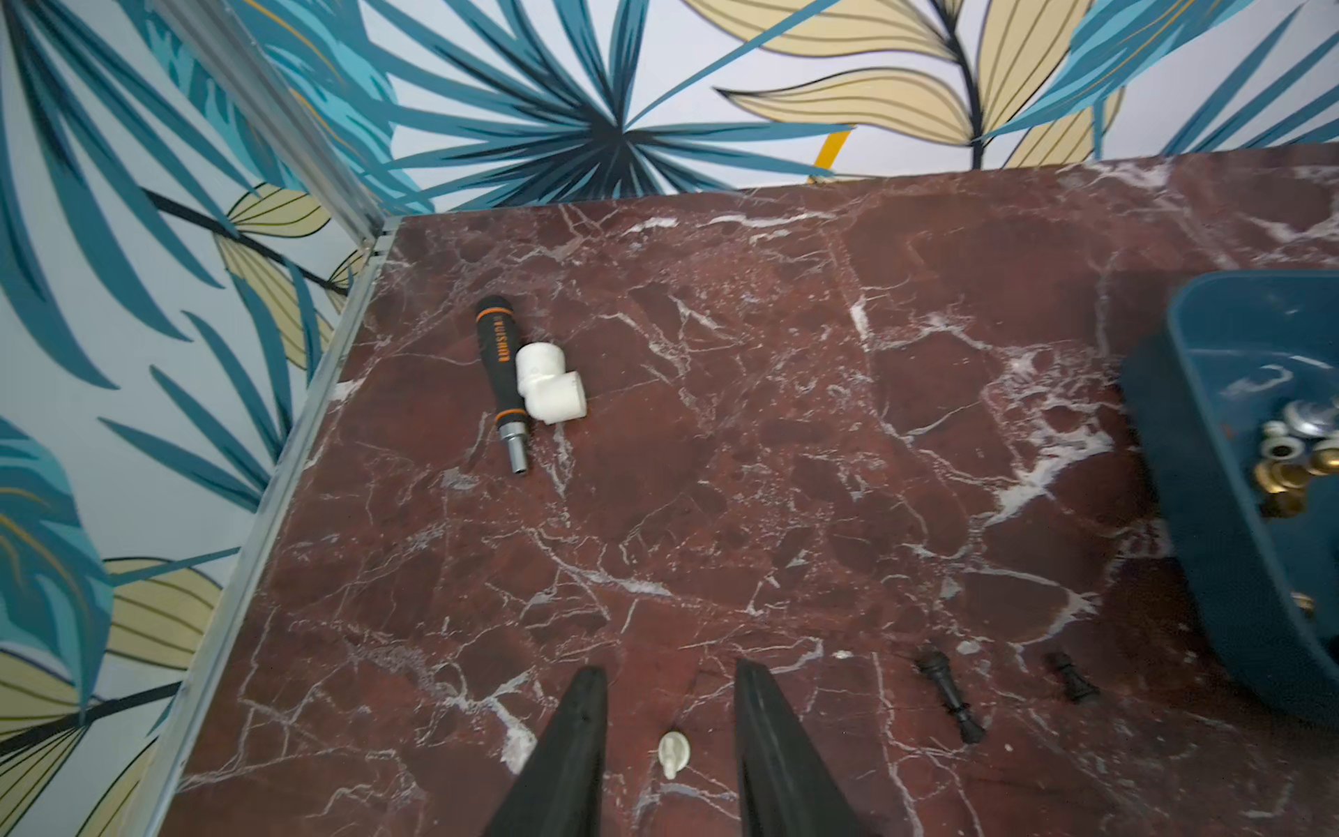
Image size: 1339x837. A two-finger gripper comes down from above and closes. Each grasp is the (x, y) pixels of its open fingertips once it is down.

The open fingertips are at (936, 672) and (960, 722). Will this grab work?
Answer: No

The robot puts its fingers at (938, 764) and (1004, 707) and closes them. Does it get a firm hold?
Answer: Yes

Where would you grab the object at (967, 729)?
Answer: [[924, 713], [972, 681]]

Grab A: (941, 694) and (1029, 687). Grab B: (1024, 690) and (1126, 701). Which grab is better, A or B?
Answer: B

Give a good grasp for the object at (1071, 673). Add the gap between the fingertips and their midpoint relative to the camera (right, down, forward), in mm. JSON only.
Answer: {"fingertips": [[1038, 691], [1103, 679]], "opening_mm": 36, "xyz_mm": [228, 143, 264]}

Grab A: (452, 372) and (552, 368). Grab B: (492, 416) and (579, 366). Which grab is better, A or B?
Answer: B

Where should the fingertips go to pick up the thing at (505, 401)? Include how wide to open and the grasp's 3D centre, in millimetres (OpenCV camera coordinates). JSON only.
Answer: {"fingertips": [[485, 398], [580, 359]], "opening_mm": 84, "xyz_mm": [-113, -28, 392]}

